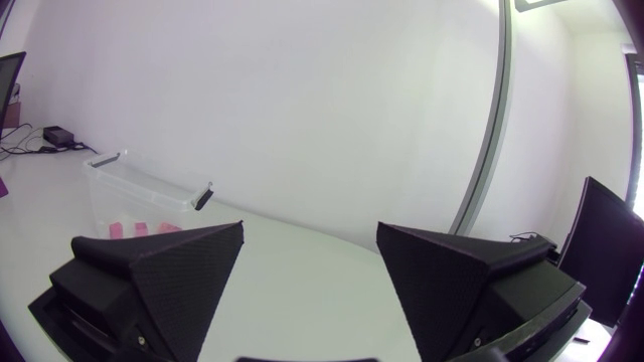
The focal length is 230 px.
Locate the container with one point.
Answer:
(141, 186)

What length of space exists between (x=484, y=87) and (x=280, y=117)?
0.863 metres

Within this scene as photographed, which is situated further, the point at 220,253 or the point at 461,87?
the point at 461,87

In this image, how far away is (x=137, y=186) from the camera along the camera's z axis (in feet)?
1.025

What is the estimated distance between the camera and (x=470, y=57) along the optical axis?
27.72 inches

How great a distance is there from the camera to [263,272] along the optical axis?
1.616 feet

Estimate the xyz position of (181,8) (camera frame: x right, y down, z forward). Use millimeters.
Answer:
(-506, -622, 610)

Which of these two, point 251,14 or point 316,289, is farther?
point 251,14

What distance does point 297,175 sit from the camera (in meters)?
0.780

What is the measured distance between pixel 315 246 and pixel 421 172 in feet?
1.564

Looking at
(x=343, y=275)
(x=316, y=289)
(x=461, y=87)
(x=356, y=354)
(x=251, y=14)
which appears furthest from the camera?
(x=461, y=87)

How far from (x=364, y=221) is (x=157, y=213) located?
69.3 centimetres

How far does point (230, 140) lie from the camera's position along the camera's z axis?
74.2 centimetres

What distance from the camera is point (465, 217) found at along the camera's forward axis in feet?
1.901

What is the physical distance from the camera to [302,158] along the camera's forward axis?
0.768 meters

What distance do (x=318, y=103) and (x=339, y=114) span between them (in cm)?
7.9

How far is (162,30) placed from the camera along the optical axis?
62.4 centimetres

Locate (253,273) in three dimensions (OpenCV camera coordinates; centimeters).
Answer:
(-13.8, 23.9, 47.7)
